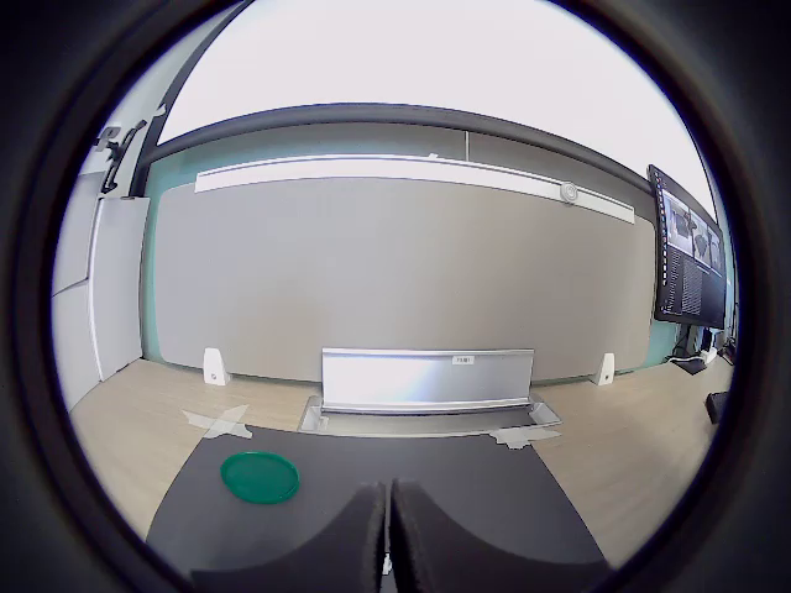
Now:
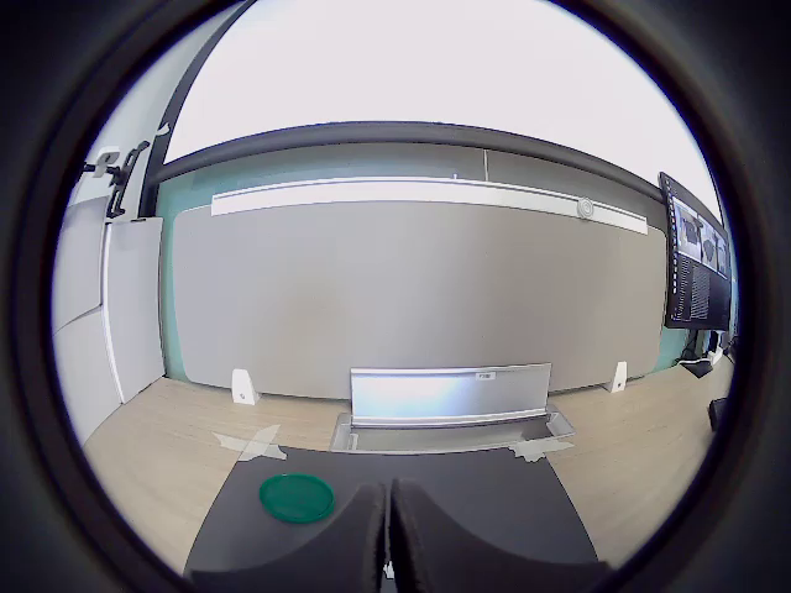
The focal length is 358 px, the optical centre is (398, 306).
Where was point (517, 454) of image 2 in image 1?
[499, 440]
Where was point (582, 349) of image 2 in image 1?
[567, 337]
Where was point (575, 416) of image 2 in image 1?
[560, 406]
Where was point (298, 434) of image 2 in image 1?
[266, 414]
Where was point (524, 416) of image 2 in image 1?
[505, 405]
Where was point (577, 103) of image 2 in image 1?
[564, 95]
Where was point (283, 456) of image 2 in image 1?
[249, 435]
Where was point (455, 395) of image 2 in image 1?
[430, 380]
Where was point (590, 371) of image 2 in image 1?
[573, 361]
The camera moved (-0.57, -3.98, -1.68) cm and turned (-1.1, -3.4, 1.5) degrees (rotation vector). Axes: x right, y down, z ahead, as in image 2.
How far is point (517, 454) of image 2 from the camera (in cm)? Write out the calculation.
Match in image 1: (499, 440)
Lens distortion: too large to triangulate
Depth: about 38.9 cm
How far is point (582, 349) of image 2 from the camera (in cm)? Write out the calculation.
Match in image 1: (567, 337)
Lens distortion: too large to triangulate
Depth: about 51.4 cm
